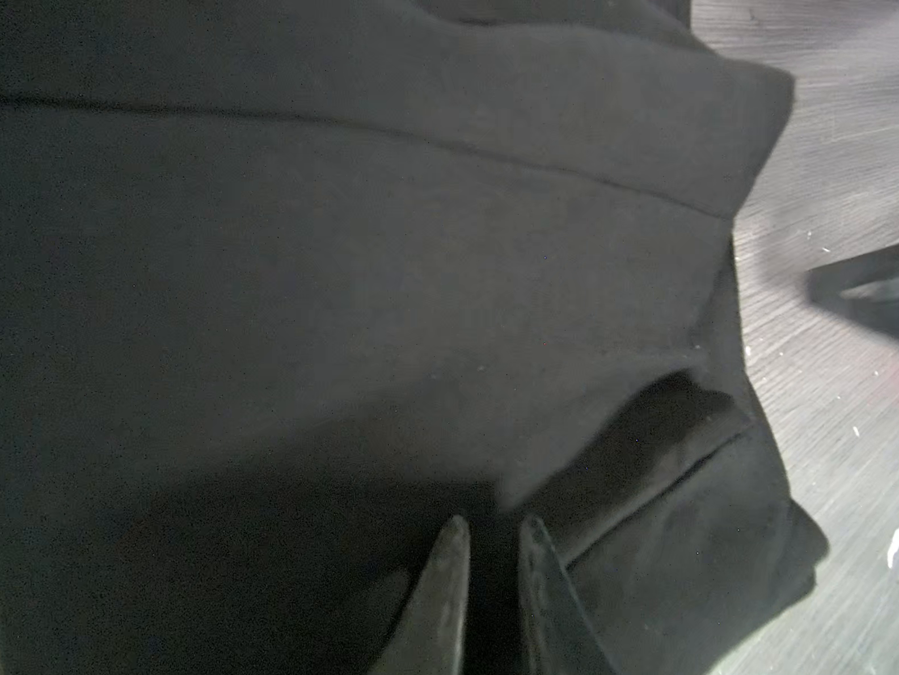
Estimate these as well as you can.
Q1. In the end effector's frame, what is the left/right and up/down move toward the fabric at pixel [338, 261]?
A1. left: 3.4 cm; up: 6.0 cm

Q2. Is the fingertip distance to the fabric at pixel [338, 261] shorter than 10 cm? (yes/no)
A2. yes

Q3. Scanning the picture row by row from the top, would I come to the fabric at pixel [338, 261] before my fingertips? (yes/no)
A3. yes

